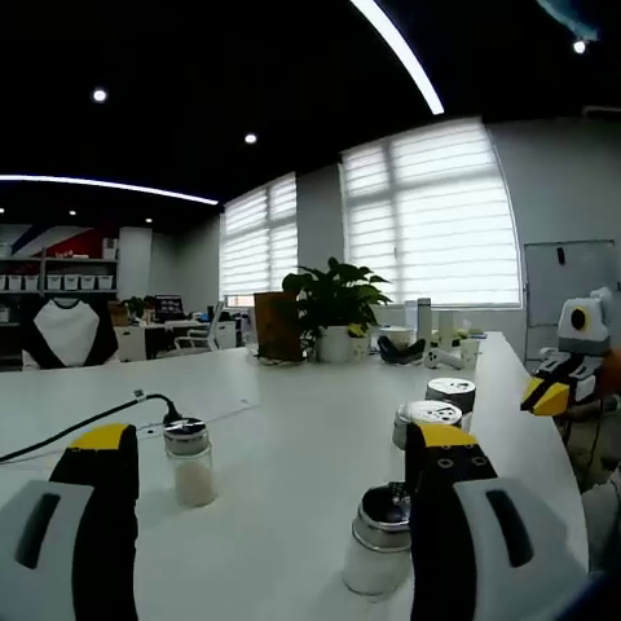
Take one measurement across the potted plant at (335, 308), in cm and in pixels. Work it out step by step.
Actual size ≈ 30.1 cm
Endpoints: (299, 324), (379, 290)
Size in pixels = √((379 − 299)² + (324 − 290)²) = 87 px
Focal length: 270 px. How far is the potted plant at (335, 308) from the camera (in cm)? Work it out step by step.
Depth = focal length × actual size / size in pixels = 270 × 30.1 / 87 = 93.4 cm
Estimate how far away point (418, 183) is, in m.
2.090
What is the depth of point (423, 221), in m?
2.101
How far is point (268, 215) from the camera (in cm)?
359.0
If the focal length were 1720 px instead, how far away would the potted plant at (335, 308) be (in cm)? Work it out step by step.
Depth = focal length × actual size / size in pixels = 1720 × 30.1 / 87 = 595.1 cm
